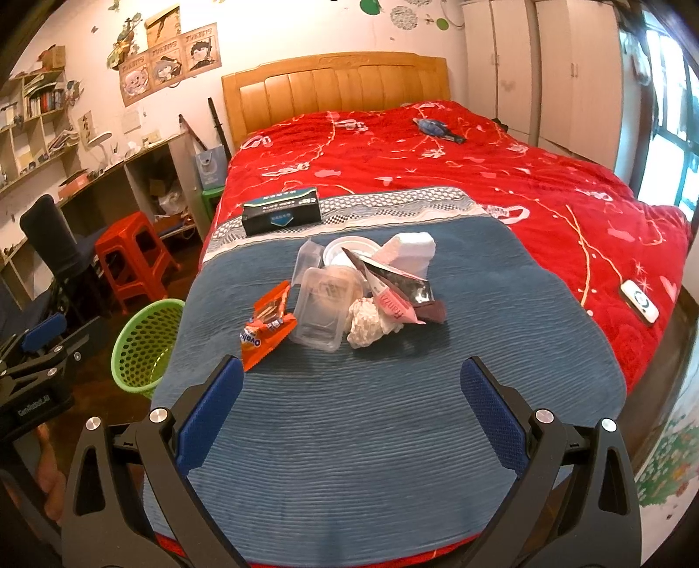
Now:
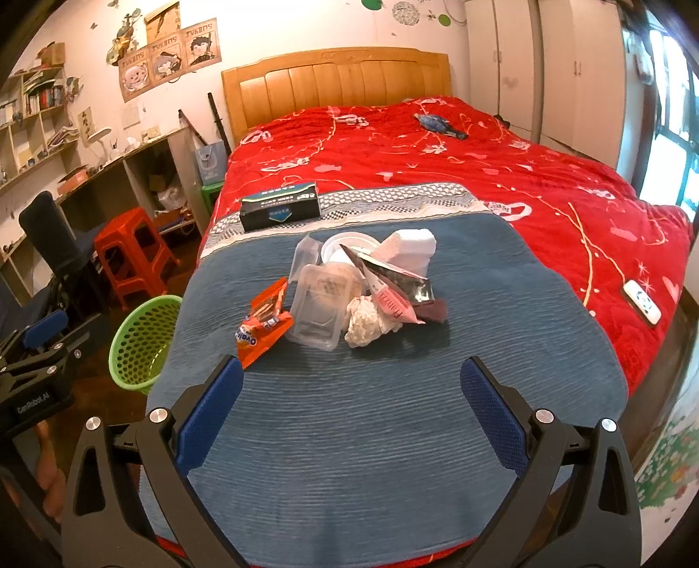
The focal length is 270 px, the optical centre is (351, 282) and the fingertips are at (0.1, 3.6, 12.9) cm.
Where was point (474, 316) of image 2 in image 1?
[472, 317]
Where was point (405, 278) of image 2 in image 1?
[405, 280]
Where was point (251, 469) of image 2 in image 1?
[255, 468]
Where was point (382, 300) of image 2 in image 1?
[382, 302]
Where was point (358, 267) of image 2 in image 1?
[359, 269]
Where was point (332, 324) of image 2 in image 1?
[334, 326]
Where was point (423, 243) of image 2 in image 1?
[422, 246]
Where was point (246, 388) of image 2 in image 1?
[249, 388]
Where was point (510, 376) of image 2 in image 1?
[509, 374]
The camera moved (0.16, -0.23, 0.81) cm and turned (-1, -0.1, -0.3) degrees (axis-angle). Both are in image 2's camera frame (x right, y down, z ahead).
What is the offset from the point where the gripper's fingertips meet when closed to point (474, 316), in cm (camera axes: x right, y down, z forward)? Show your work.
Same point in image 1: (472, 317)
Lens distortion: small
Without the rotation = (472, 317) rotated by (1, 0.1, 0.3) degrees = (472, 313)
Shift in y = 313 - 316 = -3 px, too small to triangulate
Depth by eye ≈ 29.7 cm
Right of the camera ≈ 14.6 cm
Down from the camera ≈ 4.1 cm
Offset = (right, down, depth) - fingertips = (14.6, 4.1, 29.7) - (0.1, 3.6, 12.9) = (14.5, 0.5, 16.8) cm
Would closing now pinch that exact spot? no
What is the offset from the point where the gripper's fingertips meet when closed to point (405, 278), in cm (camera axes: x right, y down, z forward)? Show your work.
Same point in image 1: (405, 280)
Lens distortion: small
Without the rotation = (405, 280) rotated by (1, 0.1, 0.3) degrees = (406, 276)
Shift in y = 276 - 278 = -2 px, too small to triangulate
Depth by eye ≈ 26.3 cm
Right of the camera = (x - centre x) · depth / focal length = (405 - 351) · 26.3 / 270 = 5.3 cm
Down from the camera = (y - centre y) · depth / focal length = (278 - 282) · 26.3 / 270 = -0.4 cm
Offset = (right, down, depth) - fingertips = (5.3, -0.4, 26.3) - (0.1, 3.6, 12.9) = (5.2, -4.0, 13.4) cm
Would closing now pinch that exact spot? no
